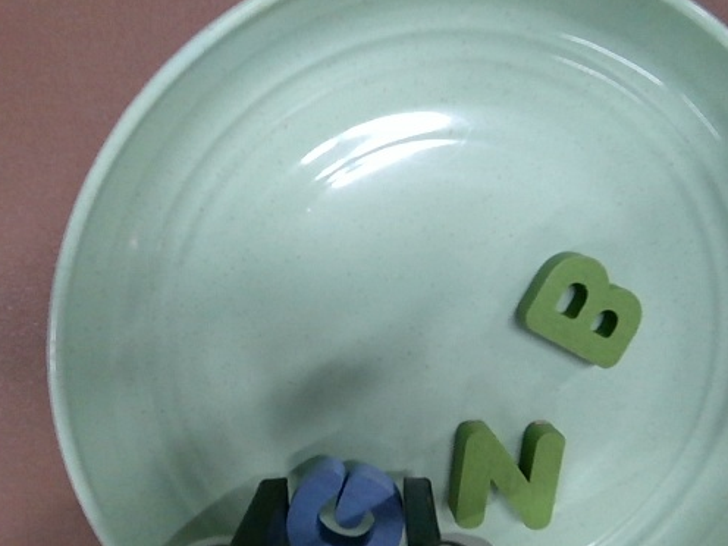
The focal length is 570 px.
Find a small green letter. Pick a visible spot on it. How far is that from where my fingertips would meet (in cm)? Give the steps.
Where the fingertips would meet: at (344, 508), depth ≈ 16.4 cm
Small green letter: at (570, 306), depth ≈ 15.8 cm
Forward = object depth − fingertip depth = 15.8 − 16.4 = -0.6 cm
Right of the fingertips ≈ 6.3 cm
Down from the fingertips ≈ -5.9 cm
Distance = √(forward² + right² + down²) = √((-0.6)² + 6.3² + (-5.9)²) = 8.7 cm
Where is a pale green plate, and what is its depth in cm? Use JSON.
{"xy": [322, 212], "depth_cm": 15.0}
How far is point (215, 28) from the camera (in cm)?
11.8
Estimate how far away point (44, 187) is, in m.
0.147
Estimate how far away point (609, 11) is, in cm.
13.0
